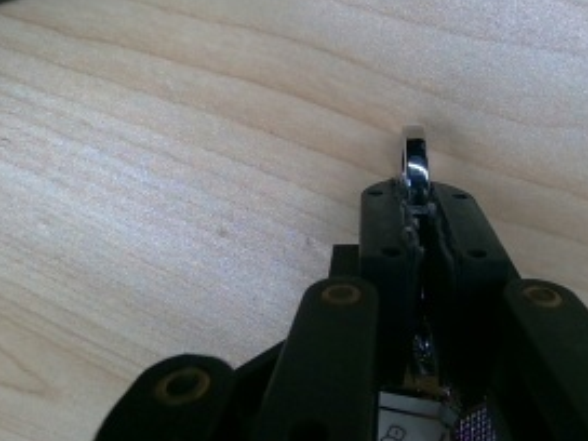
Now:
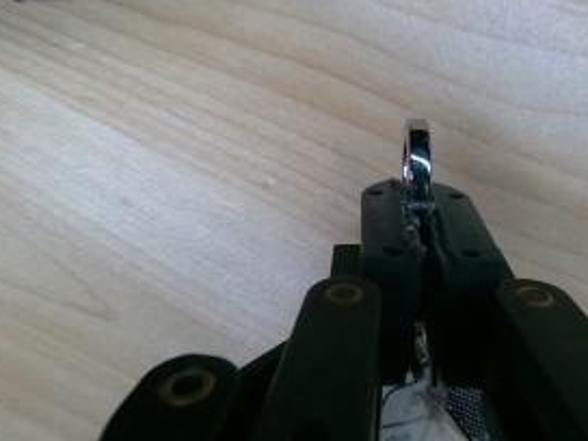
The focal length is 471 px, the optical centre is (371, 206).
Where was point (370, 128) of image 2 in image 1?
[345, 157]
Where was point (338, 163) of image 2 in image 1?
[308, 200]
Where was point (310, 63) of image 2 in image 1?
[266, 82]
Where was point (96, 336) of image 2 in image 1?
[35, 416]
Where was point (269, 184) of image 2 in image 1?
[227, 230]
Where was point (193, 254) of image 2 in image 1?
[143, 316]
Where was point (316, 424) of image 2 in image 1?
on the gripper
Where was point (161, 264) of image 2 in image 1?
[105, 330]
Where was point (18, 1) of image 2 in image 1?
out of view
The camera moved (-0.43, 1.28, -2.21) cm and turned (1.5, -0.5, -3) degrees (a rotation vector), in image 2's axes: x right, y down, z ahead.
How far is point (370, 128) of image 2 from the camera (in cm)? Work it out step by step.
Match in image 1: (345, 157)
Lens distortion: small
With the camera's turn undone = (345, 157) rotated by (-1.5, 0.5, 3) degrees = (351, 168)
Parallax in y = 168 − 128 = 40 px
Pixels from centre = 168 − 206 = -38 px
Depth = (focal length × move down − pixels from centre × move ahead) / parallax = (471 × 1.28 − (-38) × (-2.21)) / 40 = (602.88 − 83.98) / 40 = 518.9 / 40 = 13.0 cm
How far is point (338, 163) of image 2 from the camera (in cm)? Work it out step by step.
Match in image 1: (308, 200)
Lens distortion: small
With the camera's turn undone = (308, 200) rotated by (-1.5, 0.5, 3) degrees = (312, 209)
Parallax in y = 209 − 163 = 46 px
Pixels from centre = 209 − 206 = 3 px
Depth = (focal length × move down − pixels from centre × move ahead) / parallax = (471 × 1.28 − 3 × (-2.21)) / 46 = (602.88 − (-6.63)) / 46 = 609.51 / 46 = 13.3 cm
